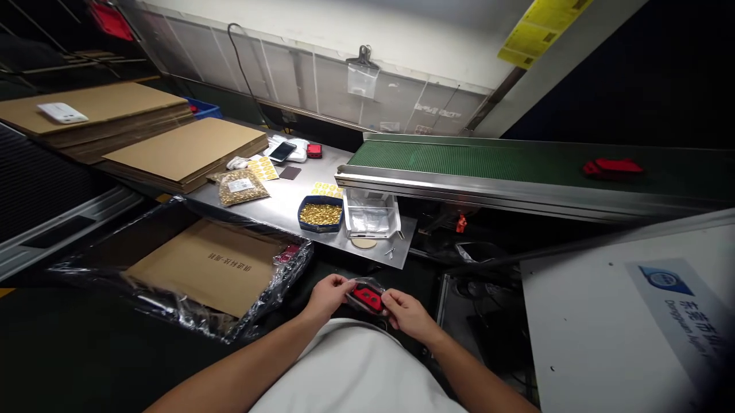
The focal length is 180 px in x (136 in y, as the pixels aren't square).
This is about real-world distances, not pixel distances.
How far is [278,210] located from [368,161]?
0.44 meters

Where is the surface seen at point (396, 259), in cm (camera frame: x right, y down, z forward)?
(11.8, 25.6, 64.9)

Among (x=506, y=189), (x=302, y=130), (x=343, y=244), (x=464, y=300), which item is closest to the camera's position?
(x=506, y=189)

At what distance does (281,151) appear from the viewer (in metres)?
0.89

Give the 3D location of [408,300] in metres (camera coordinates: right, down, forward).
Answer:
(0.089, 0.252, 0.359)

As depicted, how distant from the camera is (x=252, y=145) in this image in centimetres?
88.6

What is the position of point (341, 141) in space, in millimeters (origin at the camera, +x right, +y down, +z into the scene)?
(-158, -598, 1230)

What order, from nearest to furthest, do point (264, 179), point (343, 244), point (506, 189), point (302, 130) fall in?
point (506, 189), point (343, 244), point (264, 179), point (302, 130)

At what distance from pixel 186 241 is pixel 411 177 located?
930mm

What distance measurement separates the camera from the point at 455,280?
1177 mm

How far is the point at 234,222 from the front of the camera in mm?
682

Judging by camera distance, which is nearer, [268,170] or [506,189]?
[506,189]

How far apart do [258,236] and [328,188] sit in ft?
1.27

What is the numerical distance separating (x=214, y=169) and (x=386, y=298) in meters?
0.90

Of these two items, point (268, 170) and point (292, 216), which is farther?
point (268, 170)

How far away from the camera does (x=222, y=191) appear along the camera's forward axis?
27.59 inches

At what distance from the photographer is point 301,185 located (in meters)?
0.81

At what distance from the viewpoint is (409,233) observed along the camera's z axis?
725 millimetres

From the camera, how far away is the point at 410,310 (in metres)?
0.34

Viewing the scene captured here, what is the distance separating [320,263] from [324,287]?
0.98m

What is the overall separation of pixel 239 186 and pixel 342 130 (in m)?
0.85

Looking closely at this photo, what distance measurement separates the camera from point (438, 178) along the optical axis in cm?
59.0

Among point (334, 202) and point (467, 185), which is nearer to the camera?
point (467, 185)
